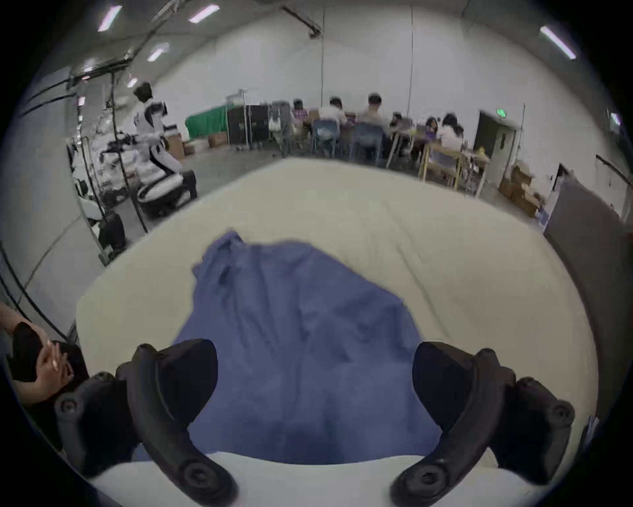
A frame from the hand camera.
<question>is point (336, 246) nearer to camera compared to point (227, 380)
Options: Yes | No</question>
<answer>No</answer>
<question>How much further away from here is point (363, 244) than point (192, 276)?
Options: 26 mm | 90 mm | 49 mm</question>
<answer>90 mm</answer>
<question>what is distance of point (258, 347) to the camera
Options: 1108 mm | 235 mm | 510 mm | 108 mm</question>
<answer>235 mm</answer>
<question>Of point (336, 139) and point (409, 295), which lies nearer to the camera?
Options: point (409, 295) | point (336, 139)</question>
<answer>point (409, 295)</answer>
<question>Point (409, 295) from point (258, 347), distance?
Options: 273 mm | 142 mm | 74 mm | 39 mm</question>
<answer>273 mm</answer>
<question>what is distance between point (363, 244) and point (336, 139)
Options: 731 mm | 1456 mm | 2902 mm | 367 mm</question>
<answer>2902 mm</answer>
